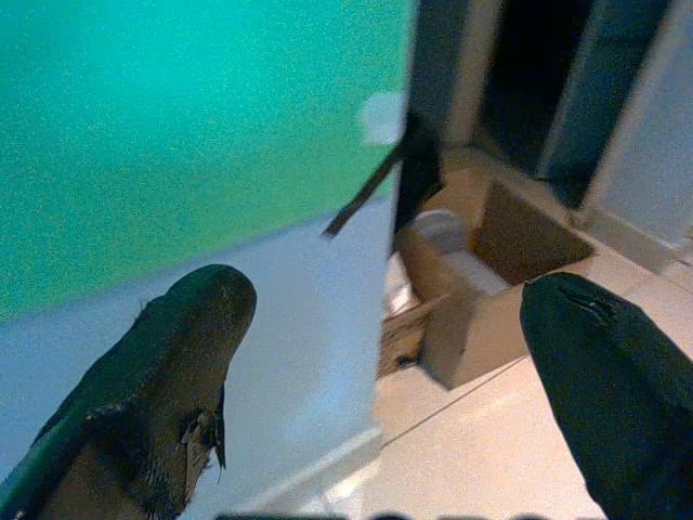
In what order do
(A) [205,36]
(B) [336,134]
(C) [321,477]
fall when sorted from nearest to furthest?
(A) [205,36]
(B) [336,134]
(C) [321,477]

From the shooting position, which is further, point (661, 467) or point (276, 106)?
point (276, 106)

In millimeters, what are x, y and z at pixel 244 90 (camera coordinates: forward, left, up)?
(288, 70, 111)

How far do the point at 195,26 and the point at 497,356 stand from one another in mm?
828

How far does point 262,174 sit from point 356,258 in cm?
15.4

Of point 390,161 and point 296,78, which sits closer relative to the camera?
point 296,78

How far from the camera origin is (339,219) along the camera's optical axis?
40.7 centimetres

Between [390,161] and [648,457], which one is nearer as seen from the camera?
[648,457]

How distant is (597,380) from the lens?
2.88 inches

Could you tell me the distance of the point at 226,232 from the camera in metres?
0.35

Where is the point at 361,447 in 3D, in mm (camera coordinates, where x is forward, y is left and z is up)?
(738, -17, -315)

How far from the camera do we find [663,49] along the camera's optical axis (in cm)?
96.0

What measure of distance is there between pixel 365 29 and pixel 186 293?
0.29 m

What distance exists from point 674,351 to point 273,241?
0.33 meters

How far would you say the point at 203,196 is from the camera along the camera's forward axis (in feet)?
1.04

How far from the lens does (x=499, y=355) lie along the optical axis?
904mm

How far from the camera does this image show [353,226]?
0.42 metres

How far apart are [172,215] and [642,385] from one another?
0.30 meters

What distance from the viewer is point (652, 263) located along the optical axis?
1.14 meters

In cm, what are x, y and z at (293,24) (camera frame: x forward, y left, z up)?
(28.2, 3.6, 15.1)

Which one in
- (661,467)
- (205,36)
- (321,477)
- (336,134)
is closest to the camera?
(661,467)

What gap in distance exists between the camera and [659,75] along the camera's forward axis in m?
0.98

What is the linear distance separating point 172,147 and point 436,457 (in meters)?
0.73
